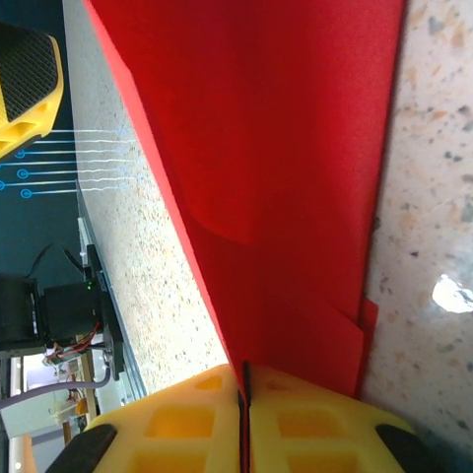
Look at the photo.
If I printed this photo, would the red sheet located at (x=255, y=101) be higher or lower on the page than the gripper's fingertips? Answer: Higher
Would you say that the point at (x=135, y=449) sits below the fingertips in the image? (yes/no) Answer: Yes
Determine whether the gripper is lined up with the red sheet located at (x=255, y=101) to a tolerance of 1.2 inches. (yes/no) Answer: No
